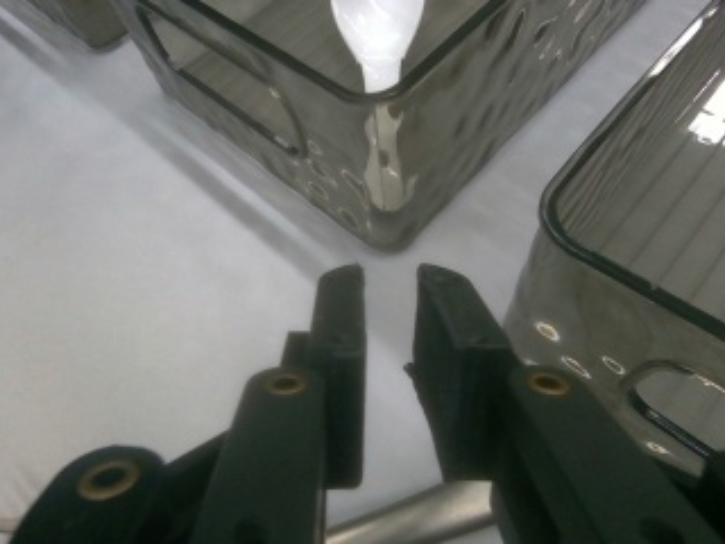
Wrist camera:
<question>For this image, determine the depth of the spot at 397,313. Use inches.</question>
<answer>6.7 inches</answer>
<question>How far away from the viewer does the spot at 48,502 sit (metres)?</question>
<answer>0.052 metres</answer>
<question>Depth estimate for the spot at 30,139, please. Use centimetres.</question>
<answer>22.8 centimetres</answer>
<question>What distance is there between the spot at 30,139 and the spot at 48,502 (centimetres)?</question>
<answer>23.3 centimetres</answer>
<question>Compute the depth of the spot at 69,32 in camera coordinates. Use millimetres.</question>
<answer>262 millimetres</answer>
